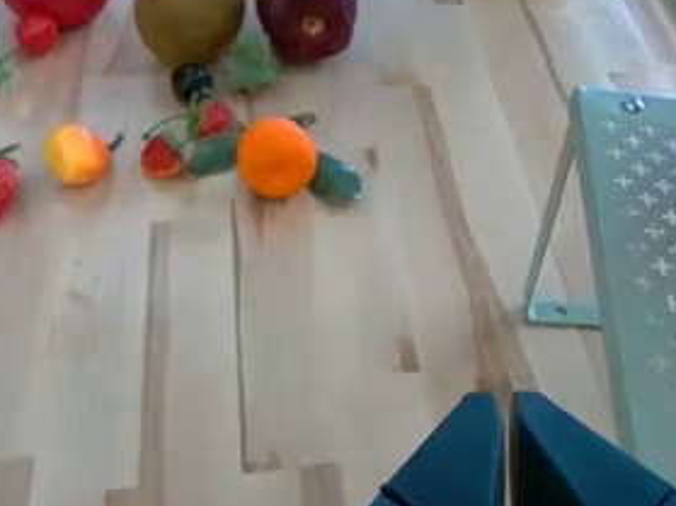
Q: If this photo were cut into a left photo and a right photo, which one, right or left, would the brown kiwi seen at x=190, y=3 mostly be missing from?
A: right
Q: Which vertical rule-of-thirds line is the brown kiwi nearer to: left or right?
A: left
